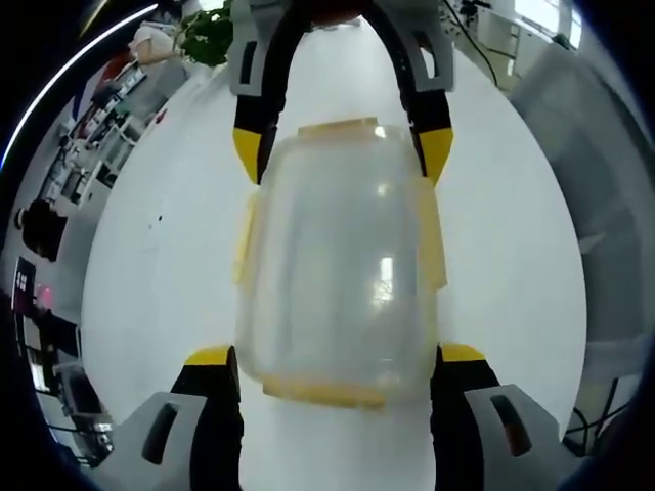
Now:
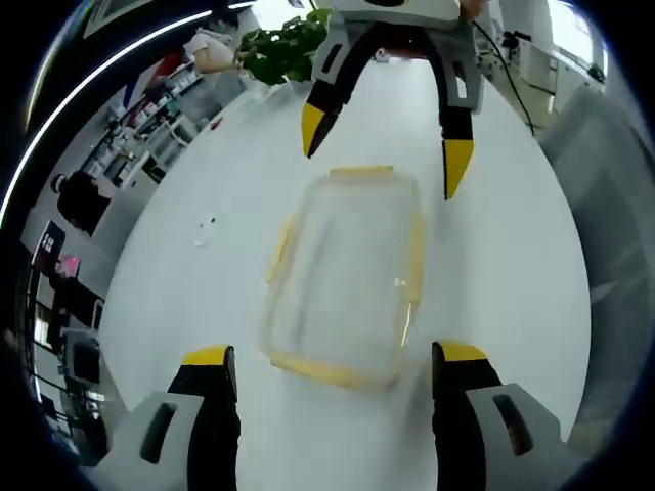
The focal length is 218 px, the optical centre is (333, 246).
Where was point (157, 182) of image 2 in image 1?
[110, 188]
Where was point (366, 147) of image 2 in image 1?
[317, 112]
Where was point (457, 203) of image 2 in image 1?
hidden
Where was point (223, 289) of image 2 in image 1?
[183, 292]
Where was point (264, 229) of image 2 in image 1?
[214, 217]
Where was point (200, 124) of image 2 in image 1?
[147, 120]
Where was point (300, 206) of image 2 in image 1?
[249, 185]
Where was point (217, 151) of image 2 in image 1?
[163, 144]
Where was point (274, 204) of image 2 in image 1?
[222, 187]
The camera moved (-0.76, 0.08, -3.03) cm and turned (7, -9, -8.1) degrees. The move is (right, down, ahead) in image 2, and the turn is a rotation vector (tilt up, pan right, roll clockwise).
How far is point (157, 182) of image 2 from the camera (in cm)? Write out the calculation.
In image 1: (110, 188)
Lens distortion: too large to triangulate
Depth by eye ~ 197.5 cm
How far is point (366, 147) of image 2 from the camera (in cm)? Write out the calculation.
In image 1: (317, 112)
Lens distortion: too large to triangulate
Depth by eye ~ 32.3 cm
